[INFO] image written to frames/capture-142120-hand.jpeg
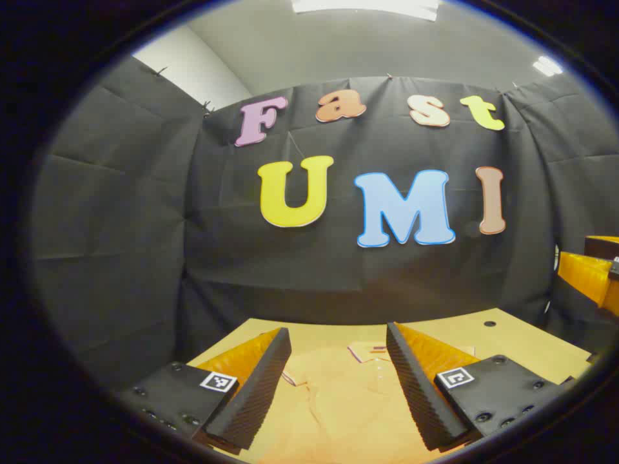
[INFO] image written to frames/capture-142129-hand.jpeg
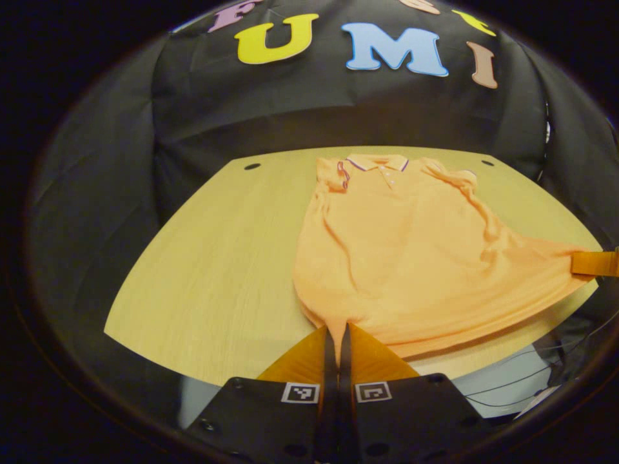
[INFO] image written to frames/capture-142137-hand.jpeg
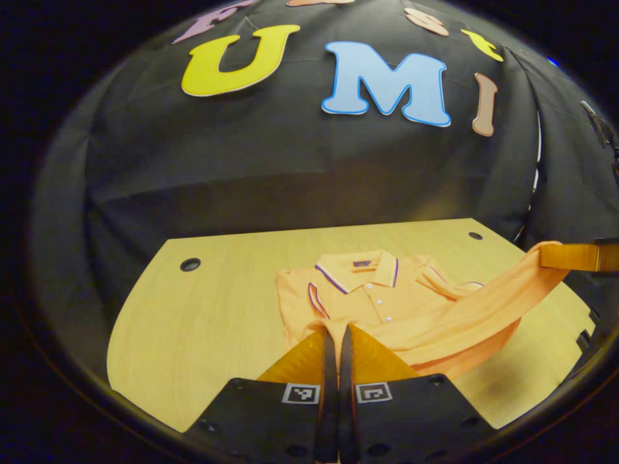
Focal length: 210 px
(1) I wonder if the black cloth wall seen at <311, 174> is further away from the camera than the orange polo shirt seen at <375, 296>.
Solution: yes
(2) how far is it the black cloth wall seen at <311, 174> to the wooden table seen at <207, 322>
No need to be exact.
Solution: It's about 0.46 meters.
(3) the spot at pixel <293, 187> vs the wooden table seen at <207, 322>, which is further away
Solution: That's the spot at pixel <293, 187>.
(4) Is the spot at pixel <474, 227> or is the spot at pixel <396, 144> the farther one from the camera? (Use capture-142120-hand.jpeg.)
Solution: I'd go with the spot at pixel <396, 144>.
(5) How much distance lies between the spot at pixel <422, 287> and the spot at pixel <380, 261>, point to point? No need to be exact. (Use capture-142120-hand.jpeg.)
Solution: My estimate is 0.22 meters.
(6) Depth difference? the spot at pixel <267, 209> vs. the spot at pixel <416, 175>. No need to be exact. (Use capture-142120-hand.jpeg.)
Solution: The spot at pixel <267, 209> is farther by 0.18 meters.
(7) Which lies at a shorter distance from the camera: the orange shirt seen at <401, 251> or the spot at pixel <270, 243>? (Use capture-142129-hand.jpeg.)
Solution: The orange shirt seen at <401, 251>.
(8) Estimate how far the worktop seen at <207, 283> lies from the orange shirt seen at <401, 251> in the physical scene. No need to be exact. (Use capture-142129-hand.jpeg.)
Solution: Best guess: 0.28 meters.
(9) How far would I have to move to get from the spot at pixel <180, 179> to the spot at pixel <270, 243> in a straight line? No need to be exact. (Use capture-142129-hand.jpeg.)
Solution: They're about 0.88 meters apart.
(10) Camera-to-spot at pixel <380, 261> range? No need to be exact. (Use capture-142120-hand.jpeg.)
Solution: Approximately 0.79 meters.
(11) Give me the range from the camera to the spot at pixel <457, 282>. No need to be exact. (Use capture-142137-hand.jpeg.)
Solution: Somewhere near 0.36 meters.
